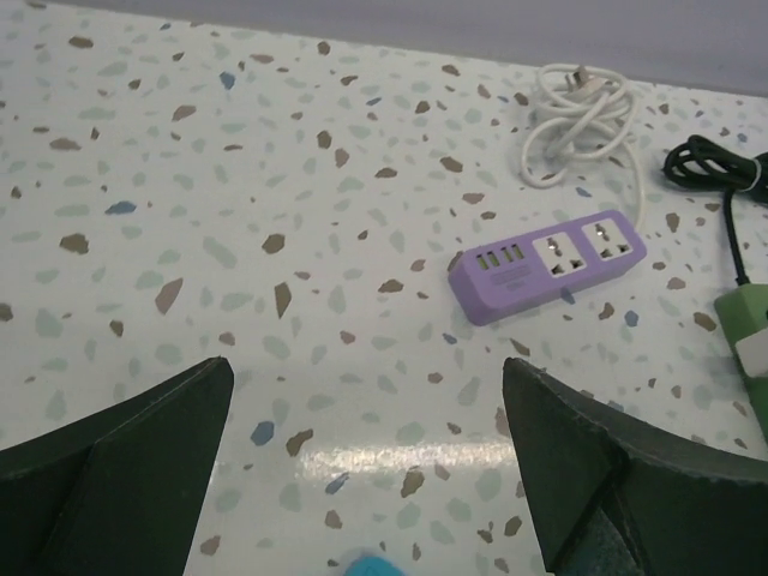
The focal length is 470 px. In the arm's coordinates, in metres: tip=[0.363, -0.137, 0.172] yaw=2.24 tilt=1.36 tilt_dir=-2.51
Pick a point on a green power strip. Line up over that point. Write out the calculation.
Green power strip: pixel (742, 309)
Going straight down, the gripper lands at: (330, 457)
Offset right in the picture: about 0.322 m
Offset up in the picture: about 0.117 m
Picture right, in the arm's axes = (cos(yaw), sin(yaw)) = (cos(2.24), sin(2.24)) = (-0.620, 0.784)
Picture up, in the arm's axes = (-sin(yaw), cos(yaw)) = (-0.784, -0.620)
Move = offset right * picture right + offset up * picture up = 0.322 * (-0.620, 0.784) + 0.117 * (-0.784, -0.620) = (-0.291, 0.180) m
Target = tip + move = (0.363, -0.137) + (-0.291, 0.180) = (0.072, 0.043) m
Length of the move = sqrt((-0.291)^2 + 0.180^2) = 0.342 m
Lined up already (within 0.02 m)? 0.342 >= 0.02, so no
